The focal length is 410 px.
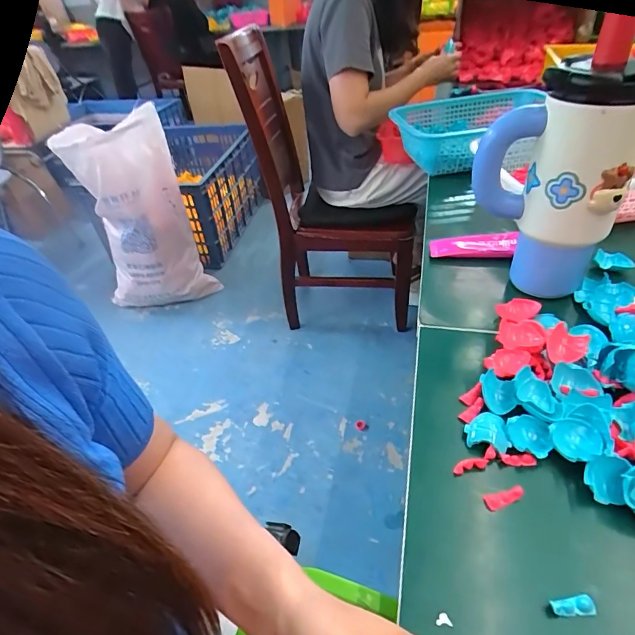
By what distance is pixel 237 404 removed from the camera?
136.9 centimetres

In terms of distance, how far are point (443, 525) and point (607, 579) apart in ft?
0.357

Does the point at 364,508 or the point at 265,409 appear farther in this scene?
the point at 265,409

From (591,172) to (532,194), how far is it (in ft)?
0.245

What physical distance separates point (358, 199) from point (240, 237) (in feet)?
3.791

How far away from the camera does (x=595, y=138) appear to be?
0.395 meters

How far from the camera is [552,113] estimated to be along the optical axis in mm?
401

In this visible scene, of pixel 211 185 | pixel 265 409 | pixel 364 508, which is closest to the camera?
pixel 364 508

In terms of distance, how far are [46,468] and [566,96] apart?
0.480m

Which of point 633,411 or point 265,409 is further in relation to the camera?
point 265,409

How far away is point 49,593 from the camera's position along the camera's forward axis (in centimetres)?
14.9

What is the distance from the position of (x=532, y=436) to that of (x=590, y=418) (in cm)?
5.1

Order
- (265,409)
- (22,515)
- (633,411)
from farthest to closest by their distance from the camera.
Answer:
(265,409) > (633,411) > (22,515)

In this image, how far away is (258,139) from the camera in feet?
3.758

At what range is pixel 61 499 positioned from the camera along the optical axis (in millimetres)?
162

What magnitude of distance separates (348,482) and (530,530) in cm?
87.7

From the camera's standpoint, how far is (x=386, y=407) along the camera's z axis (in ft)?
4.366

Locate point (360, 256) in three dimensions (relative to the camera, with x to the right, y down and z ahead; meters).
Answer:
(0.208, -0.293, 1.949)

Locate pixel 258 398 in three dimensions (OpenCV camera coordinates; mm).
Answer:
(-200, 275, 1374)

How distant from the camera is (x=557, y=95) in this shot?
1.274 ft

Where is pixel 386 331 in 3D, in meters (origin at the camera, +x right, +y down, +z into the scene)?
(0.278, 0.057, 1.630)

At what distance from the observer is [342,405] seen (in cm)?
134.2

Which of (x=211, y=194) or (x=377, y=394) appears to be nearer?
(x=377, y=394)
